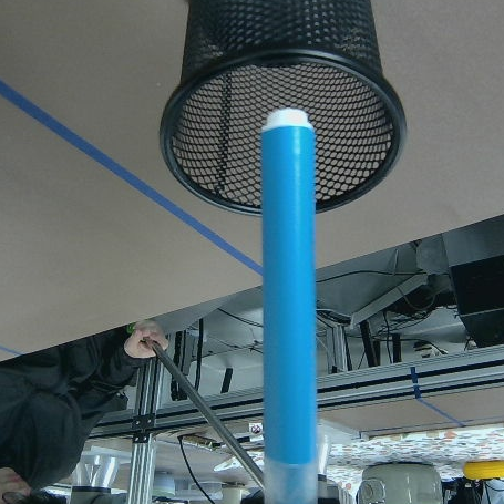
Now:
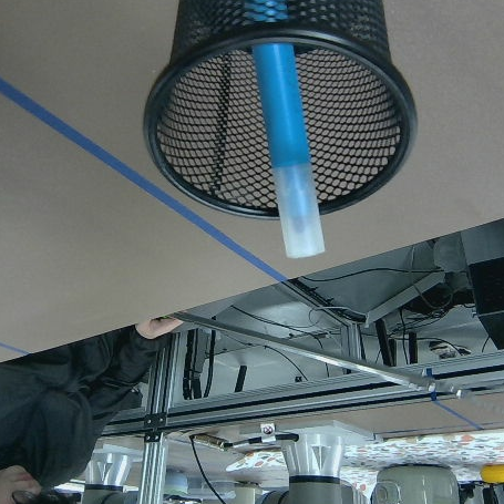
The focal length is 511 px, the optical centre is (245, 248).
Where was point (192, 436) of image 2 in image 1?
[180, 437]
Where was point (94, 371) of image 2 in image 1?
[83, 373]
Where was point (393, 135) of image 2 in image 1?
[384, 142]
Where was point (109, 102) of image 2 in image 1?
[114, 111]
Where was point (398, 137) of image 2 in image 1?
[388, 144]
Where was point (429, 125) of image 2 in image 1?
[412, 135]
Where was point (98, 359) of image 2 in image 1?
[86, 361]
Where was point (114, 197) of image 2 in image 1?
[115, 201]
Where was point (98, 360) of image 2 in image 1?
[86, 362]
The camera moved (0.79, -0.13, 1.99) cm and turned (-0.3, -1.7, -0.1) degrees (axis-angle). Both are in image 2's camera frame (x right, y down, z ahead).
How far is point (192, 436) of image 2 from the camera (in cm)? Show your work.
Match in image 1: (180, 437)
Lens distortion: small
With the camera's turn undone = (180, 437) rotated by (0.3, 1.7, 0.1) degrees = (195, 433)
Disparity in x = 195 - 192 = 3 px, too small to triangulate
Depth by eye ≈ 130.9 cm
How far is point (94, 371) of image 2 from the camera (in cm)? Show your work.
Match in image 1: (83, 373)
Lens distortion: small
With the camera's turn undone = (83, 373) rotated by (0.3, 1.7, 0.1) degrees = (100, 369)
Disparity in x = 100 - 94 = 6 px, too small to triangulate
Depth by eye ≈ 114.2 cm
